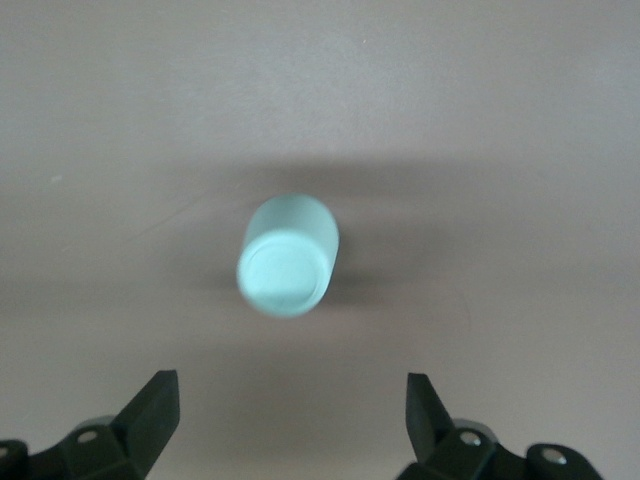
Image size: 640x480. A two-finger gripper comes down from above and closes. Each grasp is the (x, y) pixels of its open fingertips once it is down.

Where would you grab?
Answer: [[231, 241], [346, 265]]

